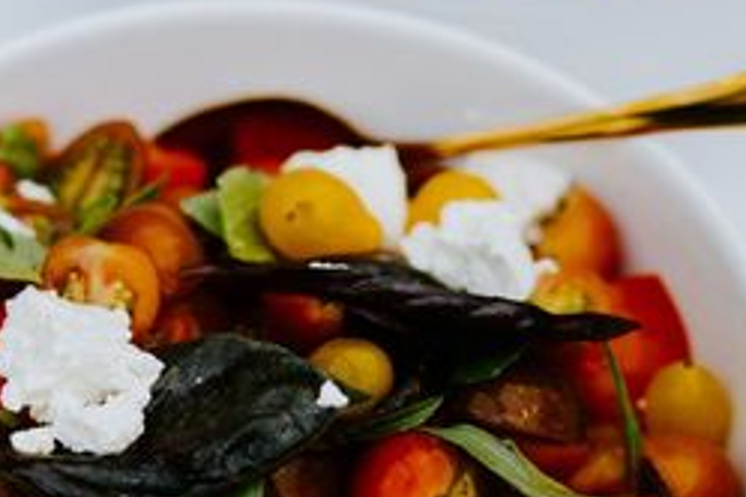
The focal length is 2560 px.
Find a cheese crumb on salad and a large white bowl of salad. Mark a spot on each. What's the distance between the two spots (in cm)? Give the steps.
Cheese crumb on salad: pixel (73, 375), depth: about 55.7 cm
Large white bowl of salad: pixel (253, 468), depth: about 54.1 cm
Offset in the image plane: about 4.3 cm
Depth offset = 55.7 - 54.1 = 1.6 cm
Total distance = sqrt(offset in the image plane^2 + depth offset^2) = sqrt(4.3^2 + 1.6^2) = 4.6 cm
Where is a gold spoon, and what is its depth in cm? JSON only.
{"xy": [684, 109], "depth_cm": 59.6}
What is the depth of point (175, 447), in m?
0.548
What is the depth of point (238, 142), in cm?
65.5
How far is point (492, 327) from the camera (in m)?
0.566
